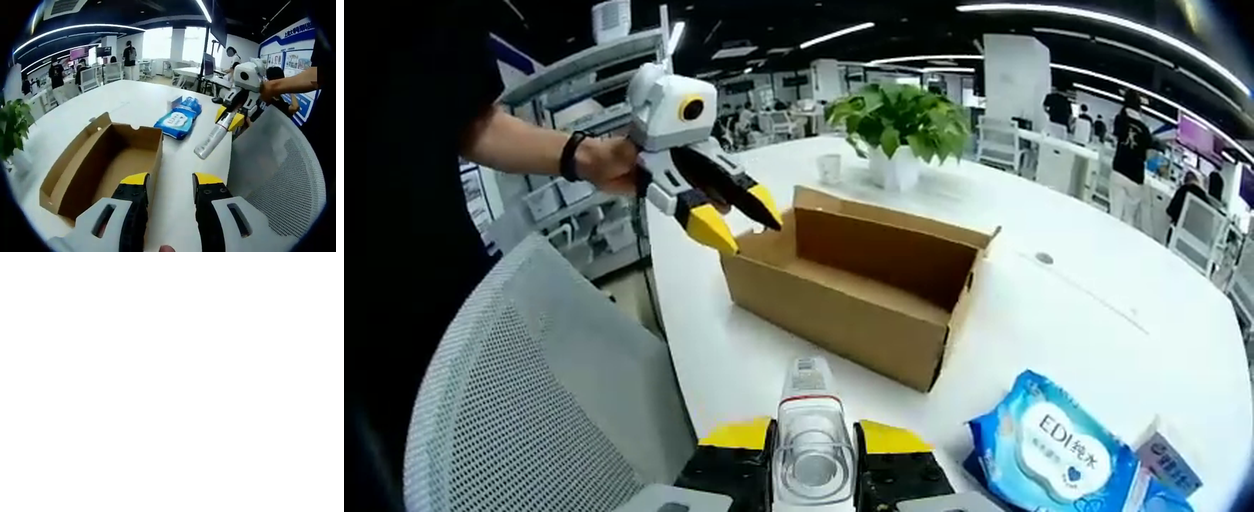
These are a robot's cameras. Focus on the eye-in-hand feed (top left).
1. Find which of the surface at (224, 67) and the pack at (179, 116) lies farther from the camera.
surface at (224, 67)
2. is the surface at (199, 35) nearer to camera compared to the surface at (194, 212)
No
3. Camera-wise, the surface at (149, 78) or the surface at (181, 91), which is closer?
surface at (181, 91)
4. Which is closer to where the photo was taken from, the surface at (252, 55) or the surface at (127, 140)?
surface at (127, 140)
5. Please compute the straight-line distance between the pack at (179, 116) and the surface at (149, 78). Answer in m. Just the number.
4.33
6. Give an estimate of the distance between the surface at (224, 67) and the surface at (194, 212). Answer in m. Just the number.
4.82
